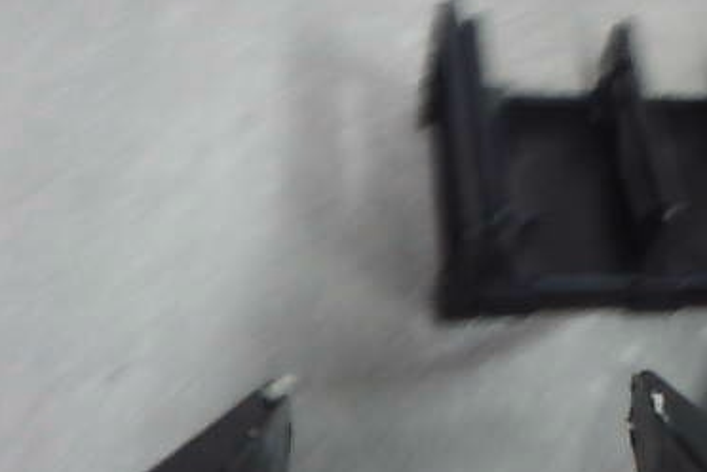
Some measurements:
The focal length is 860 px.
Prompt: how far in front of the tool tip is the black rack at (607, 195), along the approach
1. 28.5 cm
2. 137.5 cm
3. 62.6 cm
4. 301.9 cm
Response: 1

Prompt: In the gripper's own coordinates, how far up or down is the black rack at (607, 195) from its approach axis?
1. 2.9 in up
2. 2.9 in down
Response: 2

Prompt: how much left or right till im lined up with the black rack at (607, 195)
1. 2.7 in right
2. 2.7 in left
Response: 1

